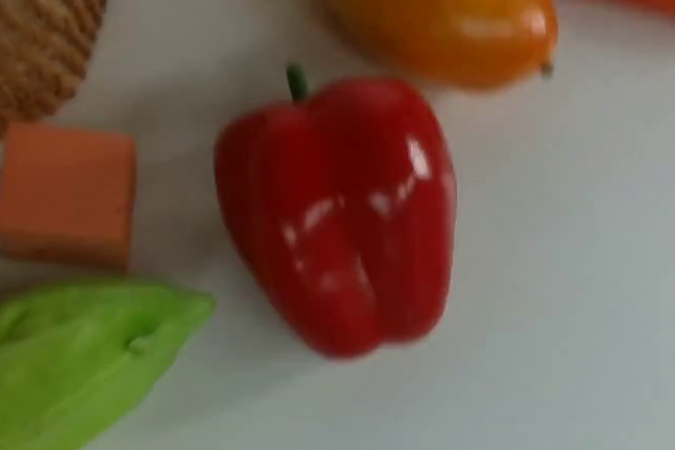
Q: Hauling the orange cube at x=66, y=178 over to the pepper at x=330, y=162, which side of the orange cube at x=66, y=178 is the trailing side, left or right?
A: left
Q: If tape were laid horizontally from the left edge of the picture, which would it reach using less tape, the pepper at x=330, y=162 or the orange cube at x=66, y=178?
A: the orange cube
Q: When grasped by the same hand, would the pepper at x=330, y=162 stick out less far from the fingers than the orange cube at x=66, y=178?
A: no
